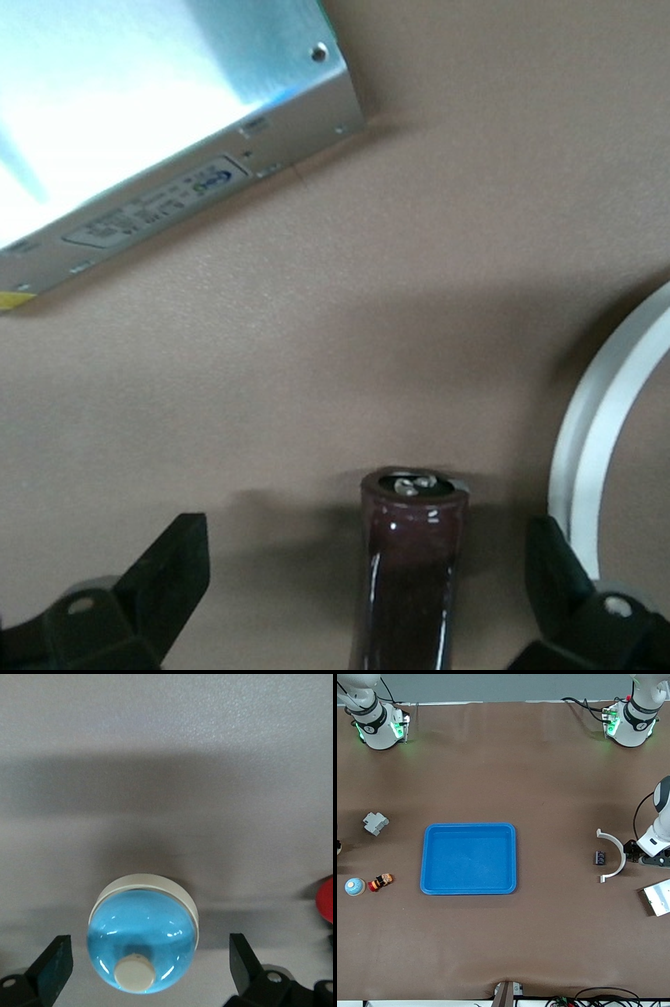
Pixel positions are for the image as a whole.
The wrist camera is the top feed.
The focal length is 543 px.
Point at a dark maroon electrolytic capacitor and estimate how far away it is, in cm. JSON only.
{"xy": [411, 560], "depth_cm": 13.9}
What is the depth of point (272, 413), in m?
0.165
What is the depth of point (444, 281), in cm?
16.1
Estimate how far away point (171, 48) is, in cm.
12.3
